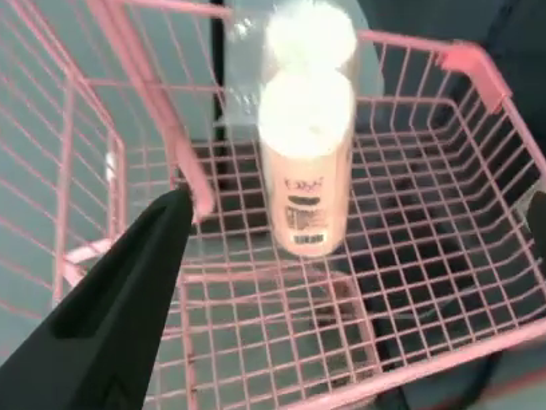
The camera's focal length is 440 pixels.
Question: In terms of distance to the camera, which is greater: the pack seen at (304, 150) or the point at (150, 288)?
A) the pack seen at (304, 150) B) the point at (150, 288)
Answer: A) the pack seen at (304, 150)

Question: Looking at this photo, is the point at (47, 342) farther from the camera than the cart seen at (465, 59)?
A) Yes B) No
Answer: B) No

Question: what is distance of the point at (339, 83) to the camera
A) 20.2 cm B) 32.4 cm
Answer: B) 32.4 cm

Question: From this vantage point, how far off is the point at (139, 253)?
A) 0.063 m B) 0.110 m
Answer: B) 0.110 m

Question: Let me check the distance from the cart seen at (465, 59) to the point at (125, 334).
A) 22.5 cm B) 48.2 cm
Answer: B) 48.2 cm

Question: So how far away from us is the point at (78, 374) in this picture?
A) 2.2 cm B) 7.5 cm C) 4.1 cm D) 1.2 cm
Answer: B) 7.5 cm

